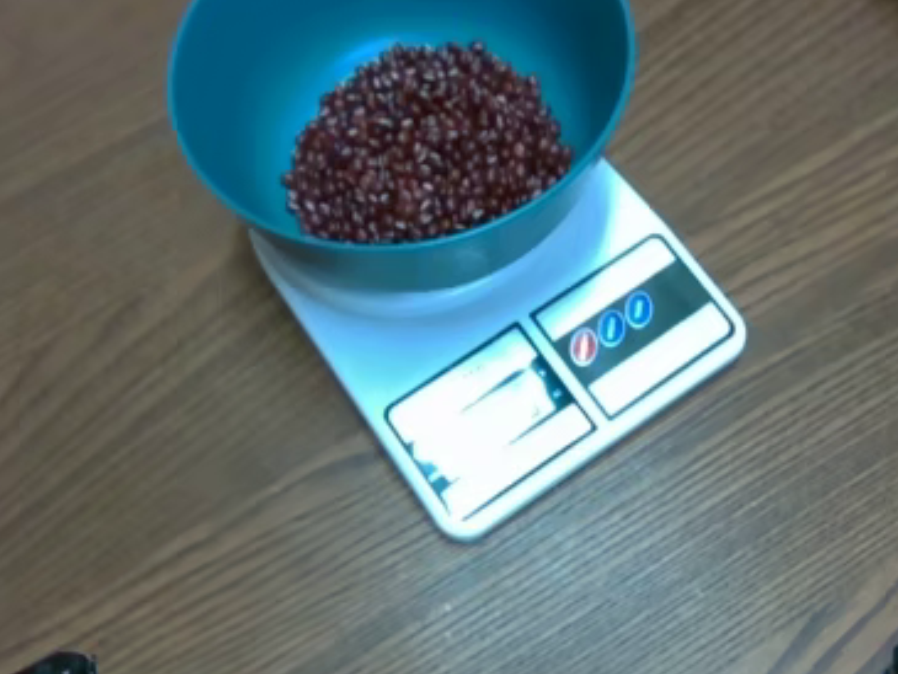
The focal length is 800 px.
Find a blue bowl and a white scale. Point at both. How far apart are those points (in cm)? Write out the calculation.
Blue bowl: at (281, 30), depth ≈ 32.9 cm
White scale: at (505, 370), depth ≈ 32.7 cm
Offset across the image ≈ 16.9 cm
Depth offset = 32.9 − 32.7 = 0.2 cm
Distance = √(offset across the image² + depth offset²) = √(16.9² + 0.2²) = 16.9 cm
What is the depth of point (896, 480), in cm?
32.1
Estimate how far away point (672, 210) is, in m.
0.37
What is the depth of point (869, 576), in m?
0.31
